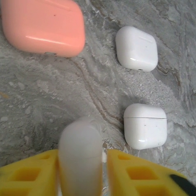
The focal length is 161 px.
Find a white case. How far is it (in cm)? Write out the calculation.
Position in the image: (80, 141)
Opposite edges: (58, 156), (101, 156)
Apparent size = 101 − 58 = 43 px
Physical size ≈ 2.1 cm
Distance = focal length × physical size / apparent size = 161 × 2.1 / 43 = 7.9 cm
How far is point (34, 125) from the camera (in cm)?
11.0
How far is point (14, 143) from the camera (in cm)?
10.0
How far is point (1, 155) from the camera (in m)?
0.095
